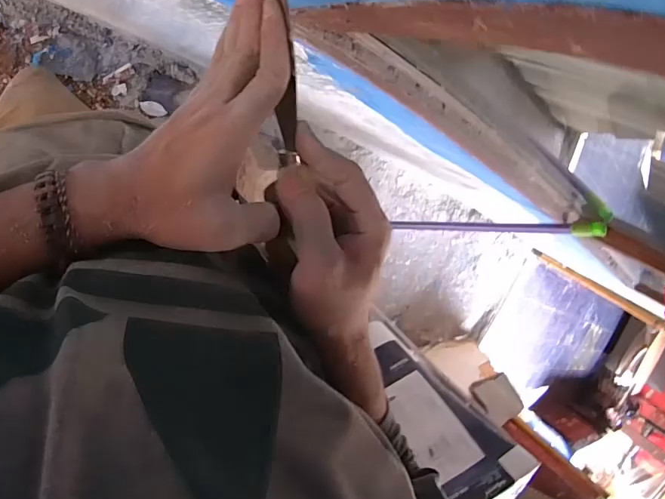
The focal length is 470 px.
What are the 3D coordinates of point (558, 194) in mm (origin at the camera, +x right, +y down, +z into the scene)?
(370, -77, 689)

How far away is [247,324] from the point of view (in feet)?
0.803

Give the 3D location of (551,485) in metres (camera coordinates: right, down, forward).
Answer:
(0.873, 0.899, 1.469)

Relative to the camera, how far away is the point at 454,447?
118.1cm

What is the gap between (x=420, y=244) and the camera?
5.777 feet

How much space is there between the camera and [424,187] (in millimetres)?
1636

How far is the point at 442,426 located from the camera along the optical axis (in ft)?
4.114

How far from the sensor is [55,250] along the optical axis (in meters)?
0.211

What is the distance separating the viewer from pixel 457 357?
207.0cm

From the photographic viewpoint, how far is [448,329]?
2.140m

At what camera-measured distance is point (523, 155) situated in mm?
578
